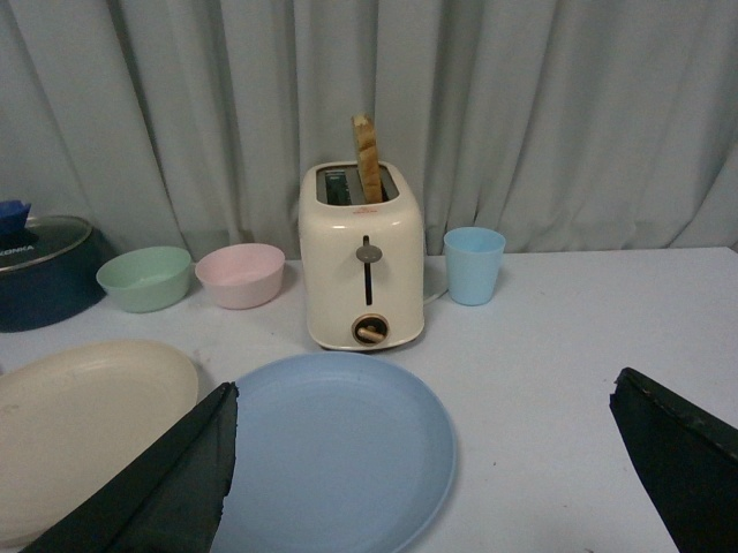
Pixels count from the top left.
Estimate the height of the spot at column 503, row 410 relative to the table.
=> Around 0.0 inches.
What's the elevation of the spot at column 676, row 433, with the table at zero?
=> Around 10.4 inches.
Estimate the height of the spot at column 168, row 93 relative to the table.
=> Around 10.0 inches.
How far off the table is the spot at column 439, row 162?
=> Around 6.1 inches.
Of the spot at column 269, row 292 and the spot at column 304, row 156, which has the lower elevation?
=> The spot at column 269, row 292.
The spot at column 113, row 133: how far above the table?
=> Around 8.3 inches.
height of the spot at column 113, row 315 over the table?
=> Around 0.0 inches.
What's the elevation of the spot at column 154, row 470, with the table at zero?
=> Around 10.6 inches.
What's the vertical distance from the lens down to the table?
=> Around 13.0 inches.
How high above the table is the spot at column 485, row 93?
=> Around 9.6 inches.
